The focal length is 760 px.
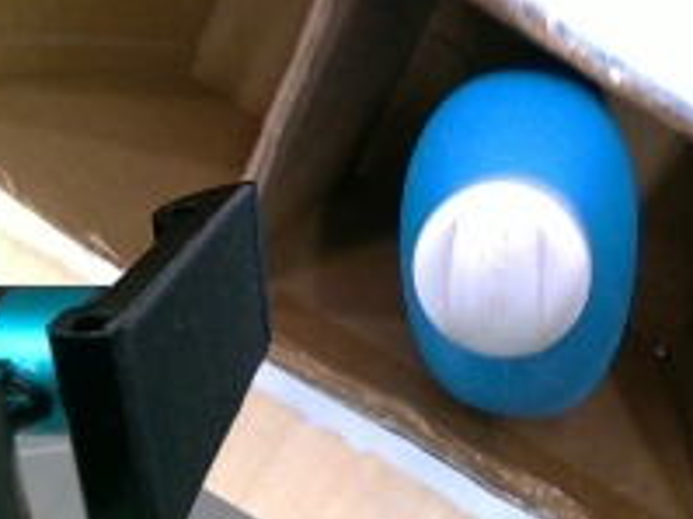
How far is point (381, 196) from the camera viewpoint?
31.6 cm

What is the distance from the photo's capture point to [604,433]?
0.222 m

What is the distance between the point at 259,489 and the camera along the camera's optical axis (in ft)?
1.372

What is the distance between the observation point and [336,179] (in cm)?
28.3

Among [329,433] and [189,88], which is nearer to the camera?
[189,88]

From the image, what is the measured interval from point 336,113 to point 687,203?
164mm

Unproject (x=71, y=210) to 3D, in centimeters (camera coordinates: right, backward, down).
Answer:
(-6.7, -19.9, -1.2)

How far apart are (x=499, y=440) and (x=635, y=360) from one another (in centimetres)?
12.2

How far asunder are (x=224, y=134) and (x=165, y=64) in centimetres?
4.7

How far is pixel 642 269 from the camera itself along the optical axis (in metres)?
0.310

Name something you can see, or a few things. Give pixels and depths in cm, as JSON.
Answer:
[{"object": "box", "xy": [78, 19], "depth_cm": 26.1}]

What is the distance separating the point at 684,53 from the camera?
0.285m

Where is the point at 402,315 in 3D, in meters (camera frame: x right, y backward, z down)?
(0.017, -0.228, 0.017)

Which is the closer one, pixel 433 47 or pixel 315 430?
pixel 433 47

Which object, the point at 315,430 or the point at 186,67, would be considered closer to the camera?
the point at 186,67

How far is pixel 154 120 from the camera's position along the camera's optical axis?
28.0 cm

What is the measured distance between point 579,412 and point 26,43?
0.204 meters

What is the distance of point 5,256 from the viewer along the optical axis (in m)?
0.423
